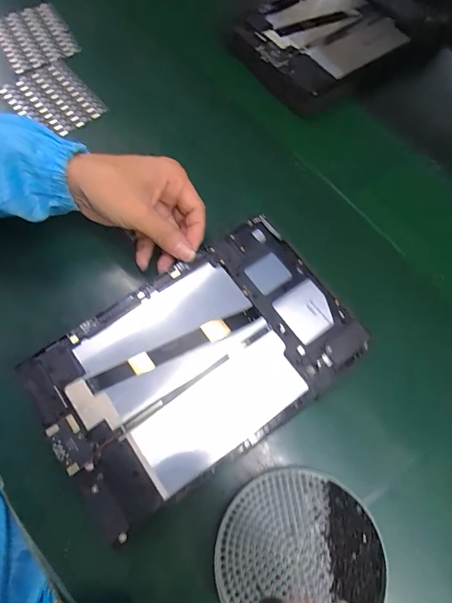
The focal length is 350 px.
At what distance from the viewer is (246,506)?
24.9cm

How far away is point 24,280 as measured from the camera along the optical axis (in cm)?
35.6

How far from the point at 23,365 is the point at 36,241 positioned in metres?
0.14

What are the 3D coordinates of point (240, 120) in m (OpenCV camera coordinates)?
(0.019, -0.232, 0.471)

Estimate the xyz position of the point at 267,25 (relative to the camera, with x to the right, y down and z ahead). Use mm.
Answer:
(48, -312, 421)

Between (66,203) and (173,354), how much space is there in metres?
0.15

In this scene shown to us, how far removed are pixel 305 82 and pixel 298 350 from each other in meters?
0.29

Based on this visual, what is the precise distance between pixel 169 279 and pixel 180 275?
0.034ft

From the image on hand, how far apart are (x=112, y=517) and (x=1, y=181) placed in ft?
0.81

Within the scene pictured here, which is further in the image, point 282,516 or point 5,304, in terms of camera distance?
point 5,304

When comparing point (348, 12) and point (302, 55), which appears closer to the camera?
point (302, 55)

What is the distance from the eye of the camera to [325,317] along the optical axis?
0.29 meters

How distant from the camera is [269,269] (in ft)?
0.98

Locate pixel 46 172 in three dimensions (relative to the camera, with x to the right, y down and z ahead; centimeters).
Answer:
(-13.4, -9.5, 27.0)

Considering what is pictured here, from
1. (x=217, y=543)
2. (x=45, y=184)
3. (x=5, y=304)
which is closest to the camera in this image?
(x=217, y=543)

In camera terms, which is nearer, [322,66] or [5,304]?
[5,304]

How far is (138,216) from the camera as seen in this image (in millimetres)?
278

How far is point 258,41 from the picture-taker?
0.41 meters

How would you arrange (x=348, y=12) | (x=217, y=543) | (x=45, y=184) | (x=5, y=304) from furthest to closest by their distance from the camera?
1. (x=348, y=12)
2. (x=5, y=304)
3. (x=45, y=184)
4. (x=217, y=543)

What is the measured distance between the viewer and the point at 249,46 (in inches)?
15.99

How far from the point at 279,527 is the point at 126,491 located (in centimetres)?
11.2

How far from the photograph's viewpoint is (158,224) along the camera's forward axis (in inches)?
11.20

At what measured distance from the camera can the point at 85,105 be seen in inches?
15.66
